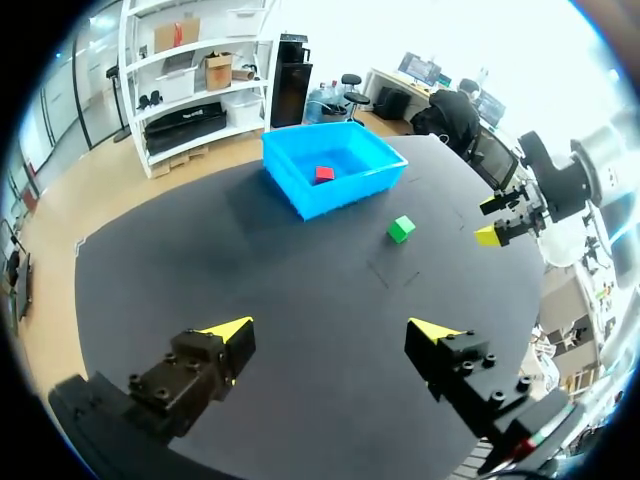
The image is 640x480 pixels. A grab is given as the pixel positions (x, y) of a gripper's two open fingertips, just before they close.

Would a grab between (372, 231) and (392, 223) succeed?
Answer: No

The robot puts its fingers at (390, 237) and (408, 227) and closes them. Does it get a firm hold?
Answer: Yes

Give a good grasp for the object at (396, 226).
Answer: [[379, 226], [417, 241]]

